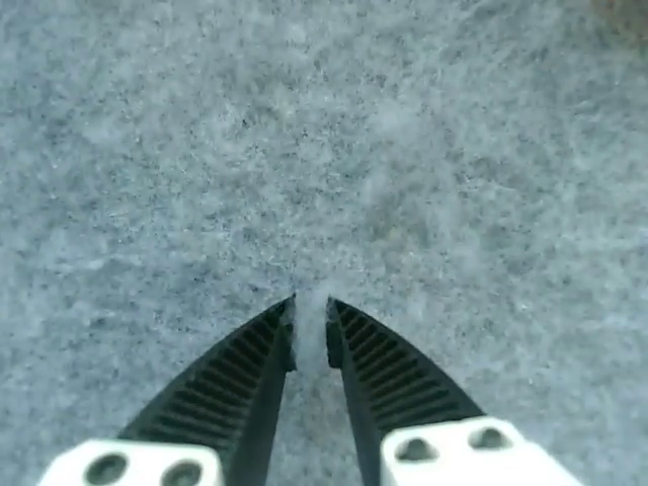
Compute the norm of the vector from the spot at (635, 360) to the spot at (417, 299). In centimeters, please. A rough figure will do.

about 6 centimeters

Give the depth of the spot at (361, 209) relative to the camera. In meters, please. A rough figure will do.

about 0.14 meters

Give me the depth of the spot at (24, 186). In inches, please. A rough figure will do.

about 6 inches

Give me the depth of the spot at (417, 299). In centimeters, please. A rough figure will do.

about 13 centimeters

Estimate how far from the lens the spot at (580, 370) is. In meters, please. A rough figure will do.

about 0.13 meters

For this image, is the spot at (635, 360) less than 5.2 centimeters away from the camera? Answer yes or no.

no

